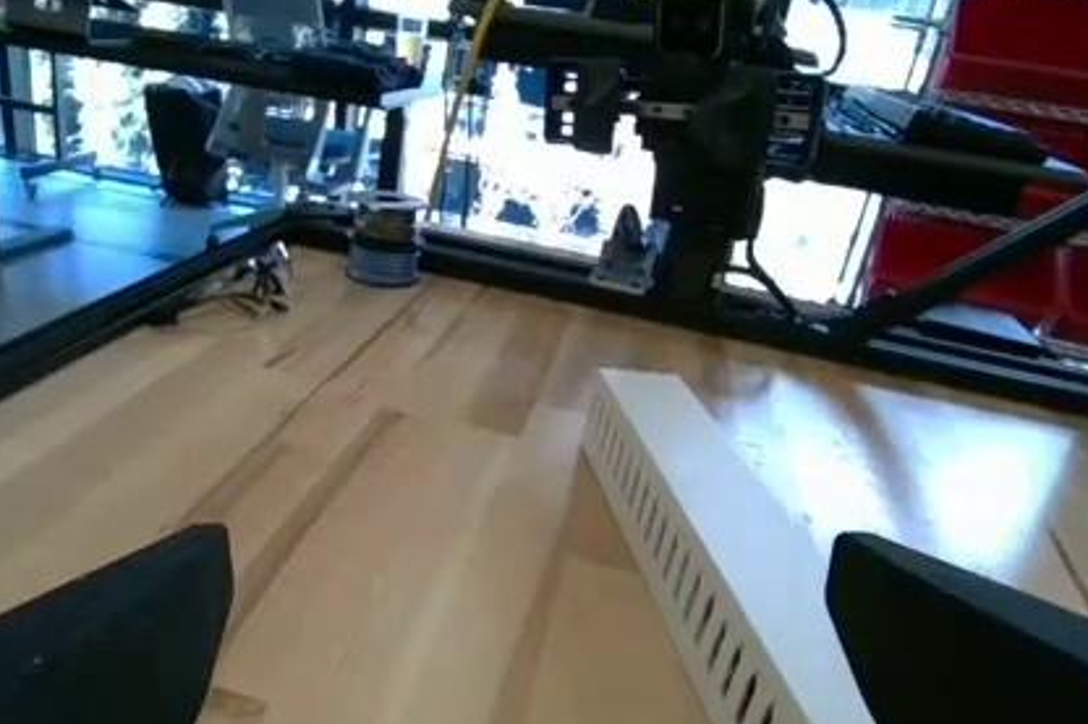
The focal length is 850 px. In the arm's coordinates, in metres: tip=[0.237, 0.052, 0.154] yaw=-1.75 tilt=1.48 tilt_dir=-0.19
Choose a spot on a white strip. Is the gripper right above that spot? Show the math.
White strip: at (733, 568)
Going straight down, the gripper lands: below the image
Offset right in the image ≈ 0.110 m
Offset up in the image ≈ 0.185 m
Image right, in the arm's axes = (cos(yaw), sin(yaw)) = (cos(-1.75), sin(-1.75)) = (-0.178, -0.984)
Image up, in the arm's axes = (-sin(yaw), cos(yaw)) = (0.984, -0.178)
Move = offset right × image right + offset up × image up = 0.110 × (-0.178, -0.984) + 0.185 × (0.984, -0.178) = (0.162, -0.141) m
Goal = tip + move = (0.237, 0.052) + (0.162, -0.141) = (0.399, -0.089) m
Distance to move = √(0.162² + (-0.141)²) = 0.215 m
Lined up (within 0.02 m)? 0.215 ≥ 0.02, so no
